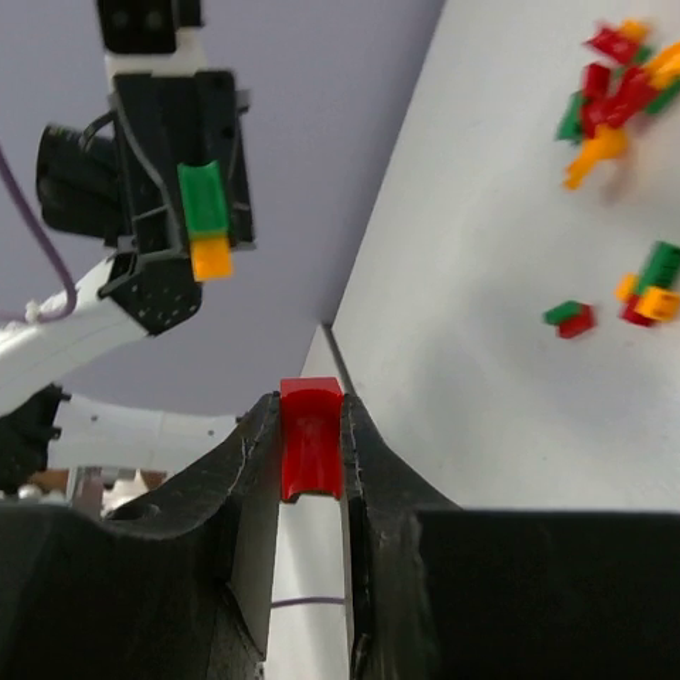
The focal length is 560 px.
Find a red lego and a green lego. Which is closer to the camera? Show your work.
Red lego: at (310, 400), depth ≈ 14.8 cm
Green lego: at (206, 211), depth ≈ 24.5 cm
Compare the depths: 14.8 < 24.5
Closer to the camera: red lego
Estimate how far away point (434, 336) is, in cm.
55.8
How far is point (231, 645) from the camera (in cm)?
7.3
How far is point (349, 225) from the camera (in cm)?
83.9
